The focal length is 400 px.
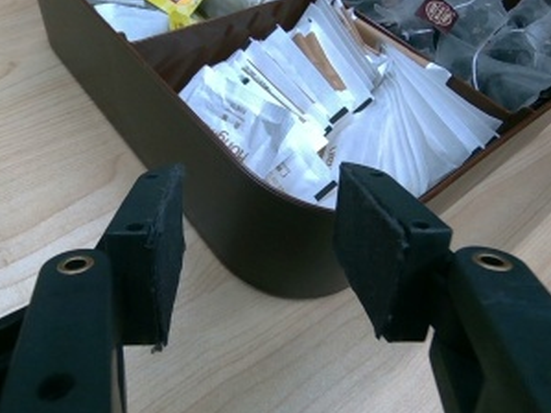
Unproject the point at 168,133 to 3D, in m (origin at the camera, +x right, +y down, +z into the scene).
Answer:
(-0.041, -0.028, 0.150)

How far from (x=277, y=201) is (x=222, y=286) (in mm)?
62

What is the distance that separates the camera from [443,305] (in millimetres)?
80

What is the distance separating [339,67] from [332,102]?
0.074 feet

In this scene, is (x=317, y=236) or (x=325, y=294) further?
(x=325, y=294)

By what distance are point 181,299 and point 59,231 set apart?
0.061 metres

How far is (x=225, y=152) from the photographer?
124mm

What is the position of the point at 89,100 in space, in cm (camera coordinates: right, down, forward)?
(-10.3, -5.9, 21.2)

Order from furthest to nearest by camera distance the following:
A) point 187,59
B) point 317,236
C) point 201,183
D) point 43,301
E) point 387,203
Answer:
point 187,59, point 201,183, point 317,236, point 387,203, point 43,301

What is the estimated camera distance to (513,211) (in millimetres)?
226

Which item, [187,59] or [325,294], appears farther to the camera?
[187,59]

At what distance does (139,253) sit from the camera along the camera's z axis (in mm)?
75

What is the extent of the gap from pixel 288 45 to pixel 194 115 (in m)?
0.090

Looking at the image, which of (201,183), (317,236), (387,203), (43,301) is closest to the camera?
(43,301)

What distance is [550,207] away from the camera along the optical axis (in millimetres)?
233

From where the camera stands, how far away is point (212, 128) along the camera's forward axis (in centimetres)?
17.7

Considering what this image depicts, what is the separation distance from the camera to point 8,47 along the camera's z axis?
0.734 ft

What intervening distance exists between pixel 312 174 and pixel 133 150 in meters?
0.092

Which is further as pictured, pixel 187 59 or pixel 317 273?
pixel 187 59

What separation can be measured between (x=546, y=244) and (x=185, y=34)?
0.675 ft

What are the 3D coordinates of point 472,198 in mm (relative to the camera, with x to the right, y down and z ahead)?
(105, -4, 225)

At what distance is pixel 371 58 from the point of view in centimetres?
18.8

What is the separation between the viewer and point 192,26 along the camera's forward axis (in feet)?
0.590
